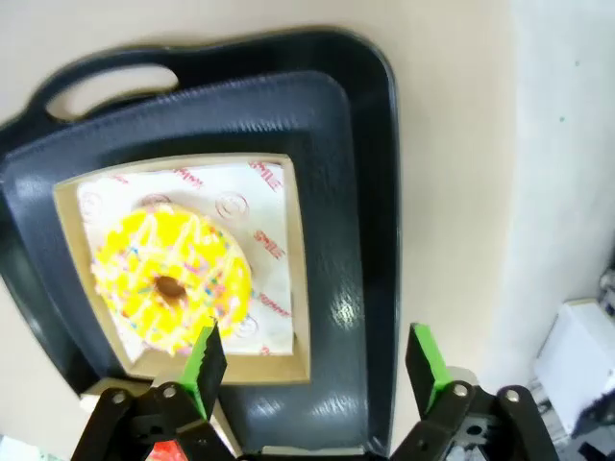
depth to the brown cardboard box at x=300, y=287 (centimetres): 21.2
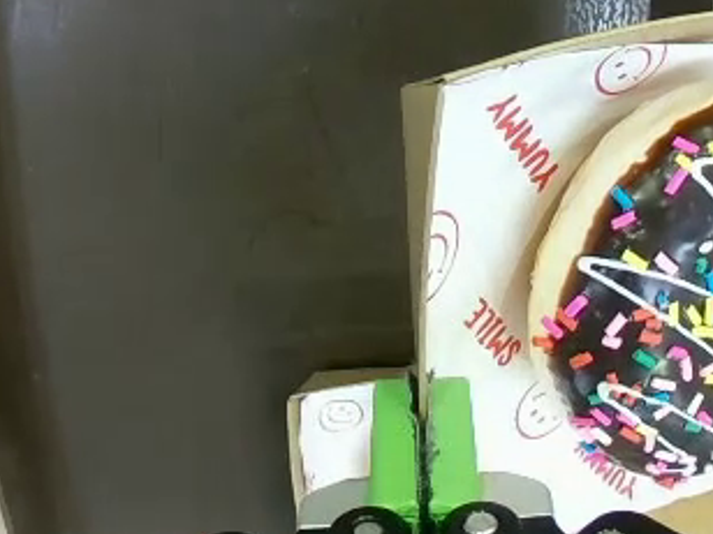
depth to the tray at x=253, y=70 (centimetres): 29.9
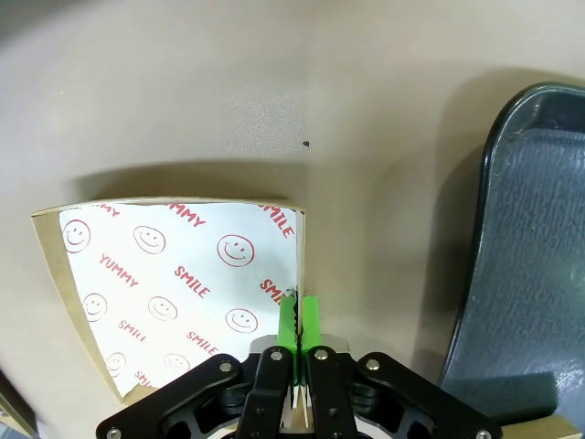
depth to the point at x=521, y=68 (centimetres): 10.1
